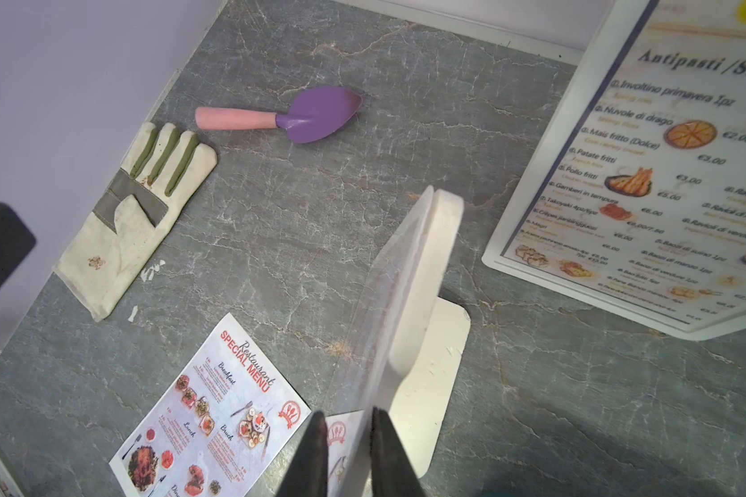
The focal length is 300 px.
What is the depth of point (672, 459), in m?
0.23
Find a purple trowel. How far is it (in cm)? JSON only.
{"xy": [324, 106], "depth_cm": 36.6}
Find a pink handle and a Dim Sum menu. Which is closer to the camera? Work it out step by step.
Pink handle: at (211, 118), depth ~ 38.6 cm
Dim Sum menu: at (646, 221), depth ~ 18.0 cm
Comparison: 18.0 < 38.6
Closer: Dim Sum menu
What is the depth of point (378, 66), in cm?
37.2
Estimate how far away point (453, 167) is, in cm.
32.0
